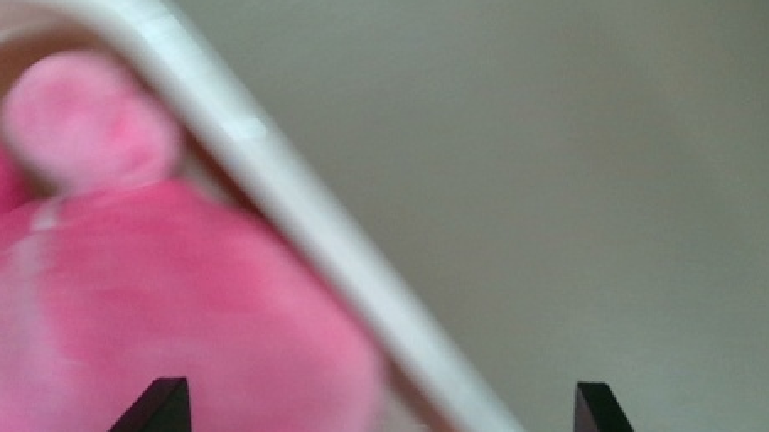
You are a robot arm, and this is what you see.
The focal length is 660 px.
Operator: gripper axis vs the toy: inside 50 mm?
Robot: no
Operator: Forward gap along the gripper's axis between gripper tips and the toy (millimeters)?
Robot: 58 mm
